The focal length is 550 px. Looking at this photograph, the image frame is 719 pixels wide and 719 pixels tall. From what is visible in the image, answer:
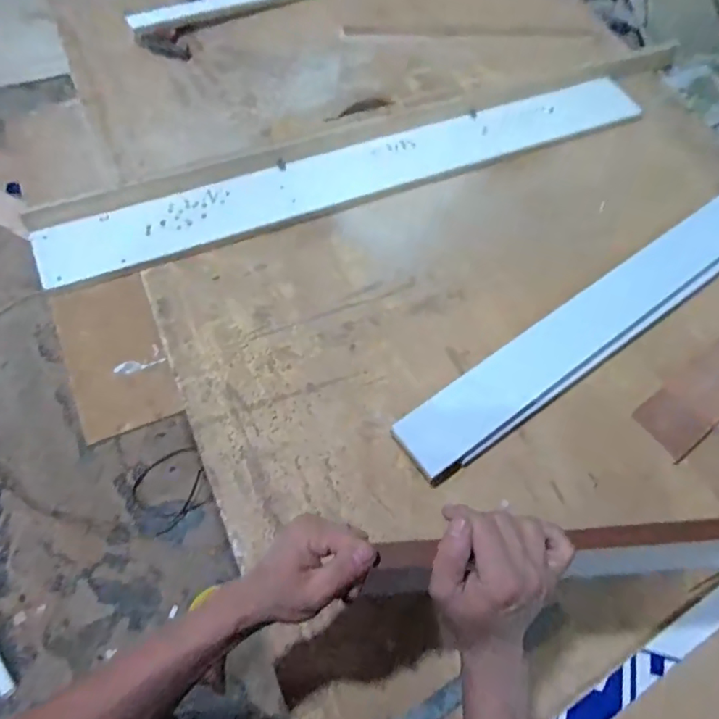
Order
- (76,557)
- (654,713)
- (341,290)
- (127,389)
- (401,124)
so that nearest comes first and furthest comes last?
1. (654,713)
2. (127,389)
3. (341,290)
4. (401,124)
5. (76,557)

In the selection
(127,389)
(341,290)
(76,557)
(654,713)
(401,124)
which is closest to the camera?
(654,713)

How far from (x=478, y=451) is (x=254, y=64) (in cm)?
93.5

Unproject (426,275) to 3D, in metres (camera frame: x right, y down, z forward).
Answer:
(0.114, -0.142, 0.927)

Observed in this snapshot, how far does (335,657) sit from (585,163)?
1019mm

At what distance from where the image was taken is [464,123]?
3.591 ft

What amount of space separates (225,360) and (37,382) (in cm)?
112.6

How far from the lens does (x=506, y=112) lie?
1130 mm

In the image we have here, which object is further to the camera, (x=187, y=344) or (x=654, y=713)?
(x=187, y=344)

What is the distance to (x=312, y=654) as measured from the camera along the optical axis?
2.127 ft

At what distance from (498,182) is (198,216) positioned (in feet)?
1.86

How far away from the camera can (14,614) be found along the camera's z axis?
1.38 metres

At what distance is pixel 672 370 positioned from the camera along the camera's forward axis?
85.9cm

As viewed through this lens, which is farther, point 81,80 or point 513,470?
point 81,80

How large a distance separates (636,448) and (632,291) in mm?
243

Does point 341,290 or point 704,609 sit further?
point 341,290

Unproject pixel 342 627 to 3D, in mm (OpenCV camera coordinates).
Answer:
(-21, 326, 665)

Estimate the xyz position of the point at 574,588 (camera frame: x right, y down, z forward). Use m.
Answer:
(0.291, 0.311, 0.742)

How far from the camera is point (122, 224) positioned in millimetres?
919

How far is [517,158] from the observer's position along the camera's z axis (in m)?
1.10

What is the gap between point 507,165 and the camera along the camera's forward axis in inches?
42.68

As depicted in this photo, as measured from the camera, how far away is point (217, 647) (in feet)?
1.45

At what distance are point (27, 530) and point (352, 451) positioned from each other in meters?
1.18
